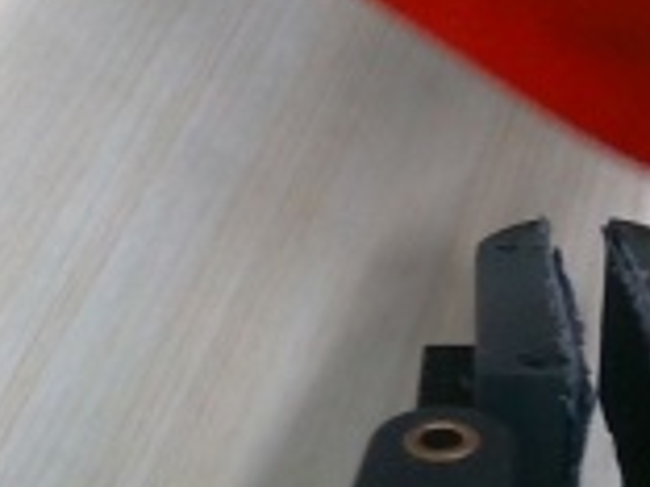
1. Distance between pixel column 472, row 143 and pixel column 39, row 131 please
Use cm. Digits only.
6.1
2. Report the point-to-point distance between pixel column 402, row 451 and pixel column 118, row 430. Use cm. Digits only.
6.5
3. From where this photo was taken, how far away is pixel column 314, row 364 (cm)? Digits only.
12.4
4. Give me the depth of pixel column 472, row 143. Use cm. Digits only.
13.6
